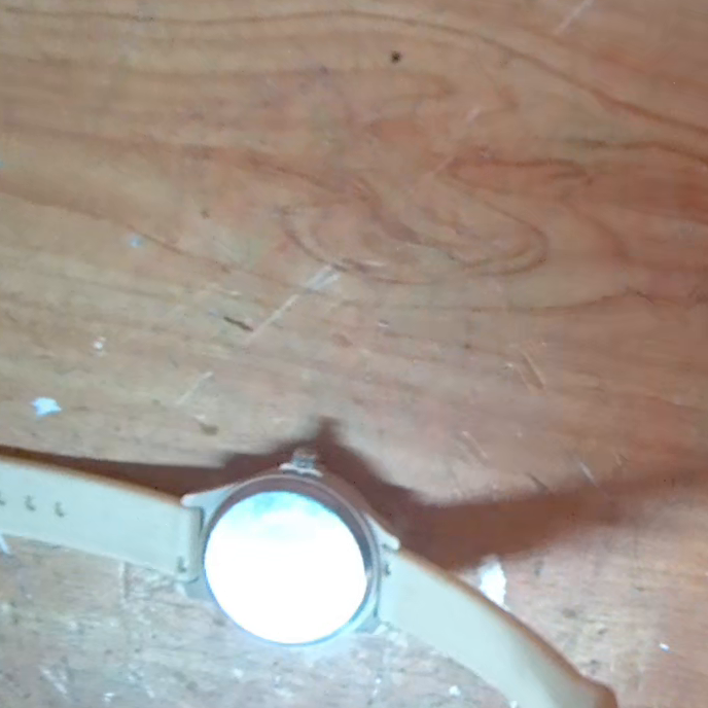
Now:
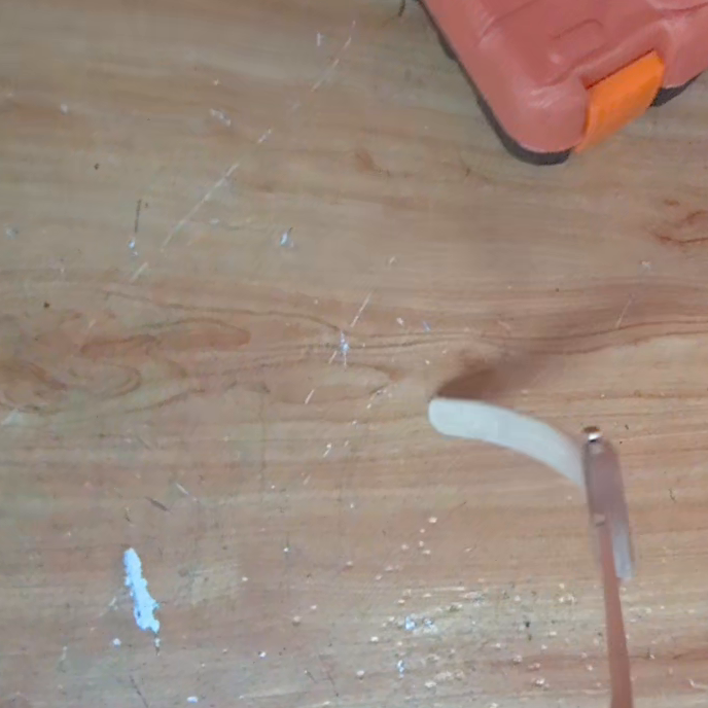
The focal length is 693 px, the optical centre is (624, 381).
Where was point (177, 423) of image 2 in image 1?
[598, 351]
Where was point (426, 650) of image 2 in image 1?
out of view
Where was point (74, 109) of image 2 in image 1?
out of view
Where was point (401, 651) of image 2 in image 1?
out of view
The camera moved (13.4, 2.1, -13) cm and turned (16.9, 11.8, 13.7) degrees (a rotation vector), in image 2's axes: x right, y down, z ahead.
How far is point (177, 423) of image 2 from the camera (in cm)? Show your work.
Match in image 1: (598, 351)
Lens distortion: small
Corrected for the turn = (598, 351) rotated by (-16.9, -11.8, -13.7) degrees = (468, 586)
Disparity in x = 468 - 177 = 291 px
Pixels from centre = 468 - 624 = -156 px
Depth = (focal length × move right - pixels from centre × move ahead) / disparity = (693 × 13.4 - (-156) × (-13)) / 291 = (9286.2 - 2028) / 291 = 7258.2 / 291 = 24.9 cm
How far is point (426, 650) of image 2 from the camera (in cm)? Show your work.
Match in image 1: out of view, so can't triangulate
Depth by eye ≈ 26.2 cm
